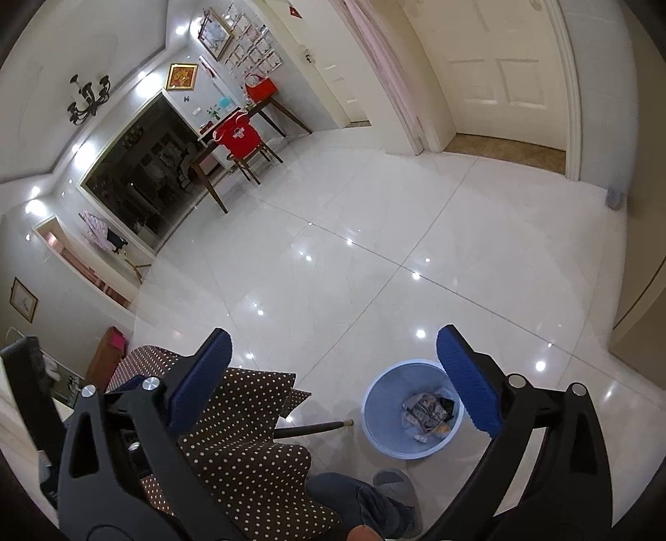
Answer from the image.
If I'm looking through this camera, how far away is the surface at column 304, row 406?
I'd say 90.1 centimeters.
I want to know how far the surface at column 490, row 348 is from the camera.
About 68.5 centimeters from the camera.
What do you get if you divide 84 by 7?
12
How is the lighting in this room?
Bright, with reflections on the floor
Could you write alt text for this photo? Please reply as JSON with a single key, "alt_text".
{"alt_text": "Tilted wide-angle view past two gripper fingers of a home interior with a shiny tiled floor, a bin and furniture in the background"}
Is the blue bin seen at column 411, row 412 more in the foreground than the surface at column 172, row 328?
Yes.
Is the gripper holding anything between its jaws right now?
No, nothing
